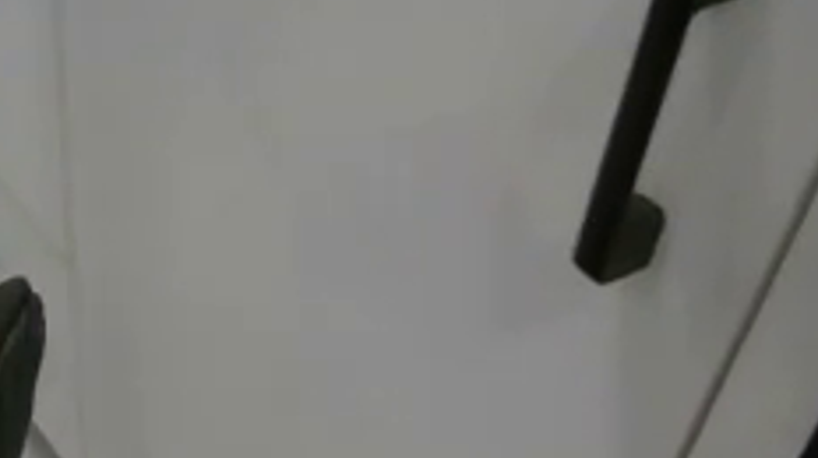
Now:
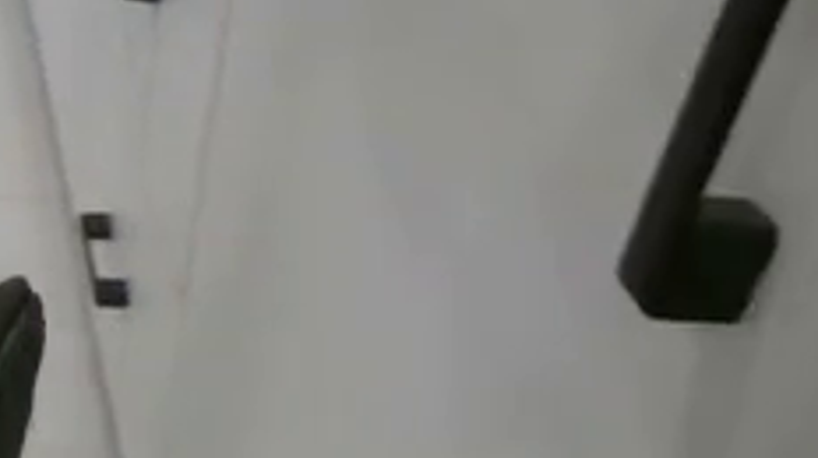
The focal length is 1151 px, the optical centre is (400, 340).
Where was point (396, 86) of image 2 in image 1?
[302, 96]
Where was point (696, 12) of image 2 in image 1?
[577, 75]
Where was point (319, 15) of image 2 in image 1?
[186, 29]
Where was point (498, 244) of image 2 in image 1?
[441, 216]
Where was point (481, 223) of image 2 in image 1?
[419, 200]
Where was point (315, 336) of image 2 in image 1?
[259, 284]
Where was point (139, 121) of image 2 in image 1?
out of view
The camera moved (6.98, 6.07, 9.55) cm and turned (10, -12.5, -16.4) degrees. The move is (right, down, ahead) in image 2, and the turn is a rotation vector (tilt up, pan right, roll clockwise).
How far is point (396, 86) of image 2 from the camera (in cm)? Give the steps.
In image 1: (302, 96)
Lens distortion: small
Corrected for the turn = (302, 96) rotated by (-10, 12.5, 16.4) degrees = (595, 315)
Shift in y = 315 - 86 = 229 px
Pixels from centre = 315 - 340 = -25 px
Depth = (focal length * move down - pixels from centre * move ahead) / shift = (1151 * 6.07 - (-25) * 9.55) / 229 = (6986.57 - (-238.75)) / 229 = 7225.32 / 229 = 31.6 cm
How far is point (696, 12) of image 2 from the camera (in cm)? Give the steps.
In image 1: (577, 75)
Lens distortion: small
Corrected for the turn = (577, 75) rotated by (-10, 12.5, 16.4) degrees = (881, 368)
Shift in y = 368 - 12 = 356 px
Pixels from centre = 368 - 340 = 28 px
Depth = (focal length * move down - pixels from centre * move ahead) / shift = (1151 * 6.07 - 28 * 9.55) / 356 = (6986.57 - 267.4) / 356 = 6719.17 / 356 = 18.9 cm
